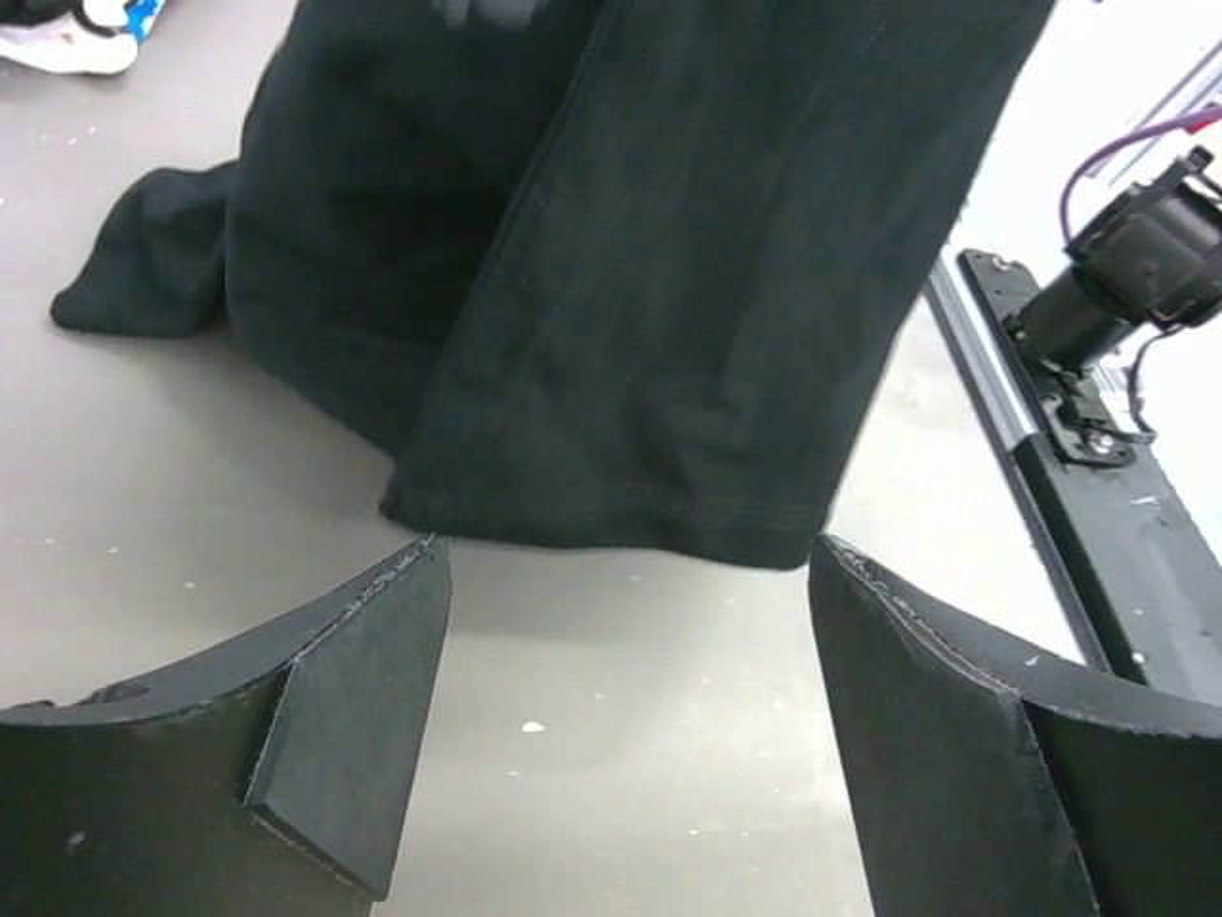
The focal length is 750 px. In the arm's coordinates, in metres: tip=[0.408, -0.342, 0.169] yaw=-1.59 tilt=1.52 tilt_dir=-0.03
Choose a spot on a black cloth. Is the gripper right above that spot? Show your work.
Black cloth: pixel (596, 258)
Spot straight below the gripper: (503, 753)
Offset right in the picture ≈ -0.014 m, ignoring height (the point only appears right of the landing spot because of the viewpoint)
Offset up in the picture ≈ 0.059 m
Picture right, in the arm's axes = (cos(yaw), sin(yaw)) = (cos(-1.59), sin(-1.59)) = (-0.019, -1.000)
Picture up, in the arm's axes = (-sin(yaw), cos(yaw)) = (1.000, -0.019)
Move = offset right × picture right + offset up × picture up = -0.014 × (-0.019, -1.000) + 0.059 × (1.000, -0.019) = (0.059, 0.013) m
New position = tip + move = (0.408, -0.342) + (0.059, 0.013) = (0.467, -0.329) m
Distance to move = √(0.059² + 0.013²) = 0.060 m
Lined up (within 0.02 m)? 0.060 ≥ 0.02, so no
